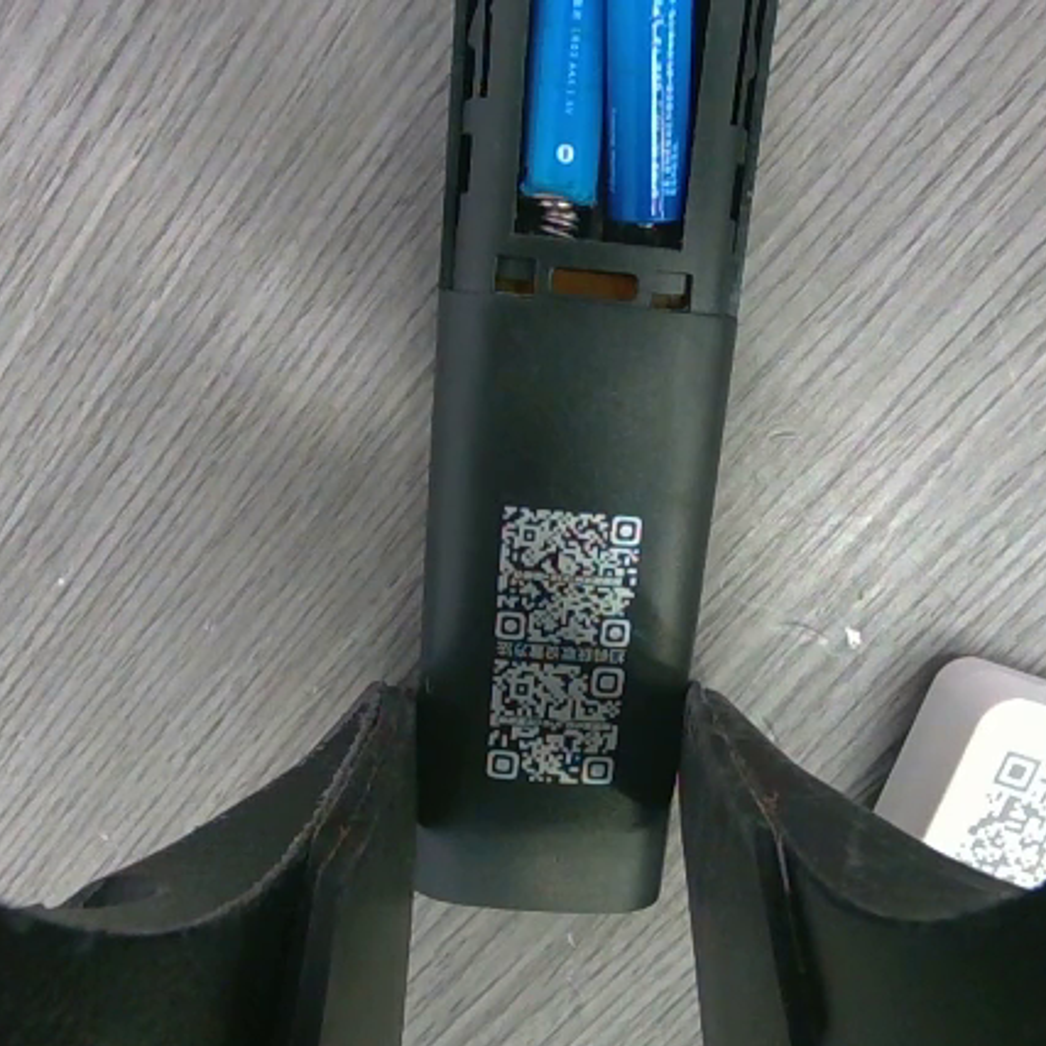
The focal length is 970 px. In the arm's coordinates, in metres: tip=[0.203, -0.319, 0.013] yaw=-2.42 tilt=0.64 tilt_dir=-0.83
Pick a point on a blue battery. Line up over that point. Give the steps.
Blue battery: at (647, 35)
Going straight down, the gripper lands at: (554, 711)
Offset right in the image ≈ 0.012 m
Offset up in the image ≈ 0.091 m
Image right, in the arm's axes = (cos(yaw), sin(yaw)) = (cos(-2.42), sin(-2.42)) = (-0.751, -0.661)
Image up, in the arm's axes = (-sin(yaw), cos(yaw)) = (0.661, -0.751)
Move = offset right × image right + offset up × image up = 0.012 × (-0.751, -0.661) + 0.091 × (0.661, -0.751) = (0.051, -0.076) m
New position = tip + move = (0.203, -0.319) + (0.051, -0.076) = (0.254, -0.395) m
Distance to move = √(0.051² + (-0.076)²) = 0.092 m
Lined up before the move (within 0.02 m)? 0.092 ≥ 0.02, so no
